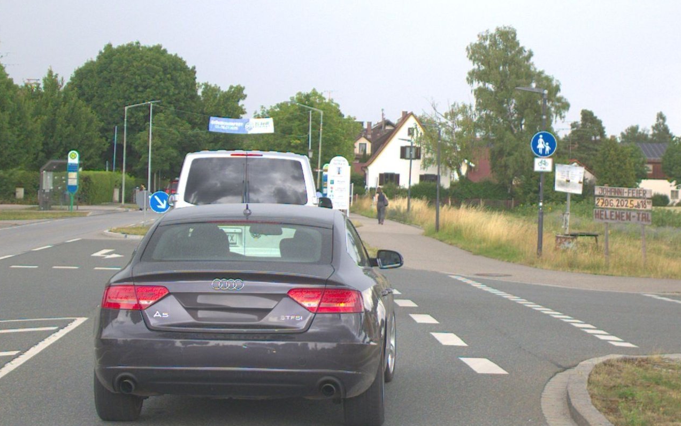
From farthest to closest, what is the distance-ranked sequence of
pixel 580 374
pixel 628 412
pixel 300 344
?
pixel 580 374 > pixel 628 412 > pixel 300 344

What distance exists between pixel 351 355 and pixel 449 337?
8.79 meters

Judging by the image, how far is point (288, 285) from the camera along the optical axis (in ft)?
34.4

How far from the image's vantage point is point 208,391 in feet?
34.1

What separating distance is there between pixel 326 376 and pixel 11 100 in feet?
228

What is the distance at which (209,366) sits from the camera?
1043cm

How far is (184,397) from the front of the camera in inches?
410

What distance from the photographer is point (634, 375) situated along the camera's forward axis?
1531 centimetres

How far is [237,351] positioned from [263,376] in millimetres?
203

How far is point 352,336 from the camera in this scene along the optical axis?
10.6 metres

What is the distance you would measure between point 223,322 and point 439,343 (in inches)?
320

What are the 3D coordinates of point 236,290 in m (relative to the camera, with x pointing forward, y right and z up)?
(10.50, -0.60, -0.44)

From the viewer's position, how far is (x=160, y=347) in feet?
34.5

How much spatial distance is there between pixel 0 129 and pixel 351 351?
68528mm

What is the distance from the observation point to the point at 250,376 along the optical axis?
34.0ft

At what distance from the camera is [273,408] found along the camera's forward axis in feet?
35.3

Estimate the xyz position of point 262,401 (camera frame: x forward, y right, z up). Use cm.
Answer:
(1043, -44, -107)

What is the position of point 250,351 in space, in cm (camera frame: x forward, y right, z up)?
(1036, -51, -78)

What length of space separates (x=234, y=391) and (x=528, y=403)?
3415 mm

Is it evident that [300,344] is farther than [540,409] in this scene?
No

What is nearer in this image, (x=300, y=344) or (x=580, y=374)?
(x=300, y=344)

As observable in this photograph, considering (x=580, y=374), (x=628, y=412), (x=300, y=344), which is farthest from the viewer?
(x=580, y=374)

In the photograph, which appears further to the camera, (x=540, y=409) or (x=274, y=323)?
(x=540, y=409)
